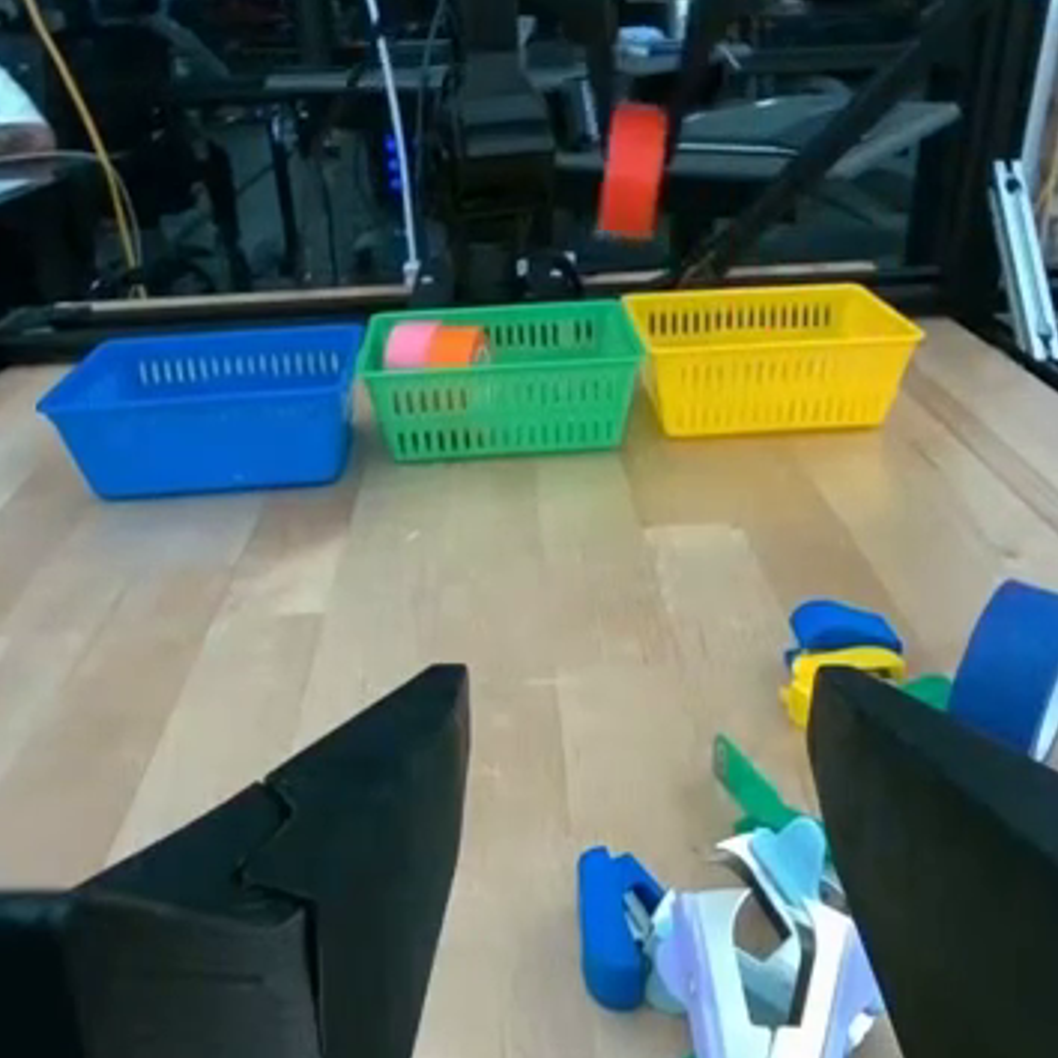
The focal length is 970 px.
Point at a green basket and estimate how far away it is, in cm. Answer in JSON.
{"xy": [533, 404], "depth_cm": 50.7}
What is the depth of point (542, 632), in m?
0.386
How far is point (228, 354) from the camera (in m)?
0.578
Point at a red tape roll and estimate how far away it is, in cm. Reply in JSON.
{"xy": [641, 127], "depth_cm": 44.7}
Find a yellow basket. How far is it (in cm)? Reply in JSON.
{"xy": [781, 360], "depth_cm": 51.7}
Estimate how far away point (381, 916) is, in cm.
7.2
